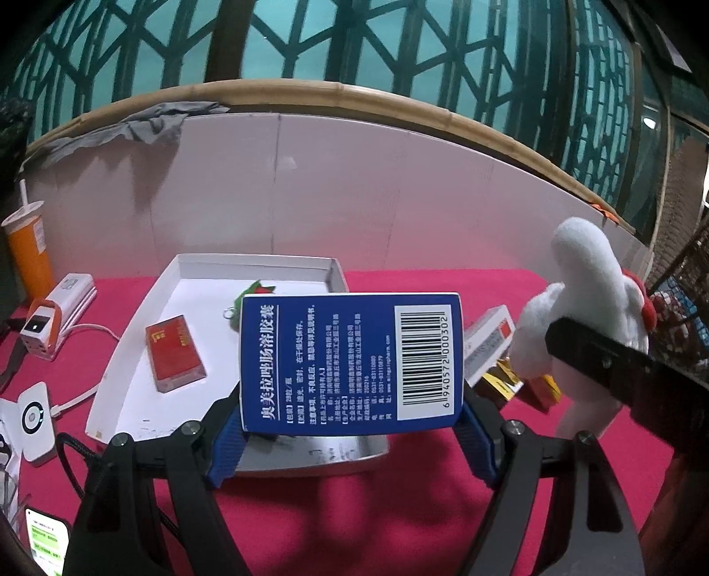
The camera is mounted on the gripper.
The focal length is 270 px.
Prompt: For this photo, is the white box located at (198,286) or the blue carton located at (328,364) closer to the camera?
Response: The blue carton.

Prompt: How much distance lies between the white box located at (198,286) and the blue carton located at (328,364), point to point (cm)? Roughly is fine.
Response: 36 cm.

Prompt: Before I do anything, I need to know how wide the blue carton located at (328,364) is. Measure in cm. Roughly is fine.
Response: 5 cm.

